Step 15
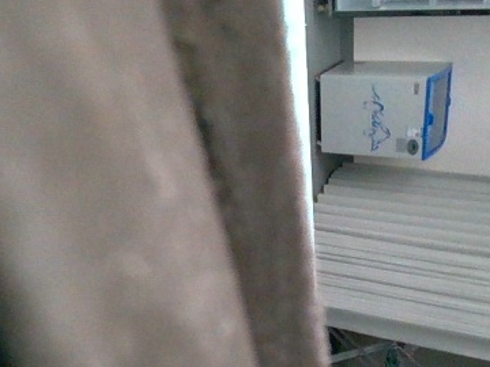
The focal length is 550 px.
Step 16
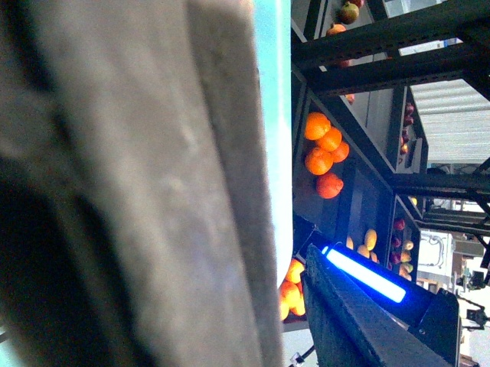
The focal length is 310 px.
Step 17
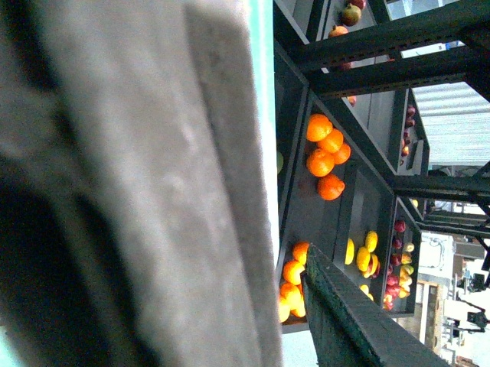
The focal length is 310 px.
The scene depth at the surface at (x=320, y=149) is 99.9cm.
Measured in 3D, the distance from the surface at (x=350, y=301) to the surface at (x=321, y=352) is 1.8cm.
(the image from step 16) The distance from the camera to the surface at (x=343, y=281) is 8.0cm.
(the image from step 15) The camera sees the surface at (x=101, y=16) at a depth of 6.4cm.
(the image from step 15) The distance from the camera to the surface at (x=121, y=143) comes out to 6.4cm.
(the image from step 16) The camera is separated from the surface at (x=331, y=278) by 8.5cm.
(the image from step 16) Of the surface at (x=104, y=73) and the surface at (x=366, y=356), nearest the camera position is the surface at (x=366, y=356).
